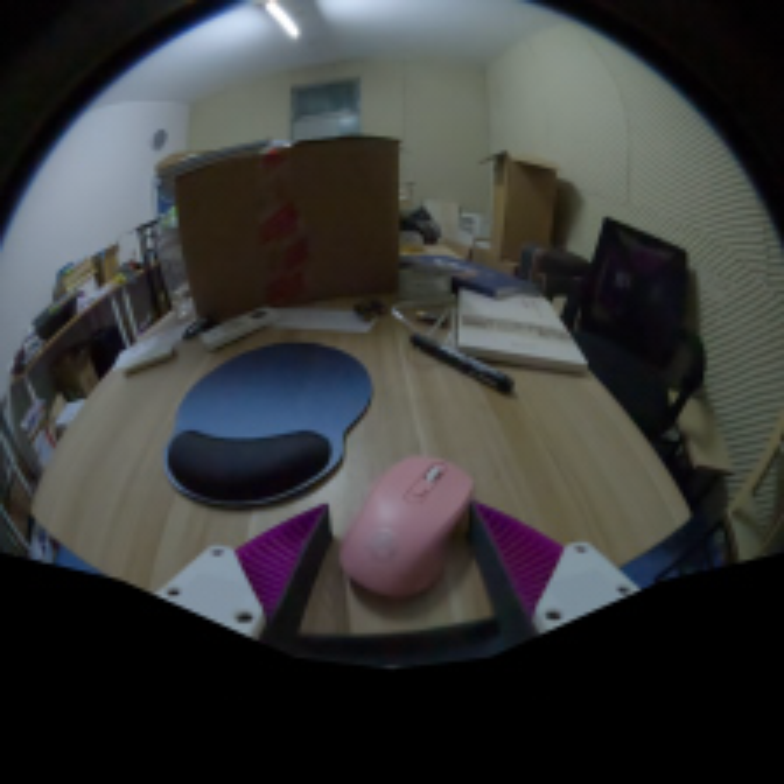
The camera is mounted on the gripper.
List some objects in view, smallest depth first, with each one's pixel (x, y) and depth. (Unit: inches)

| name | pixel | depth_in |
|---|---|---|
| blue mouse pad | [267, 425] | 10.8 |
| black pen | [425, 344] | 14.8 |
| white book | [526, 330] | 15.7 |
| white book | [155, 348] | 17.3 |
| cardboard box | [313, 218] | 18.1 |
| white remote control | [253, 320] | 18.1 |
| cardboard box | [523, 187] | 61.2 |

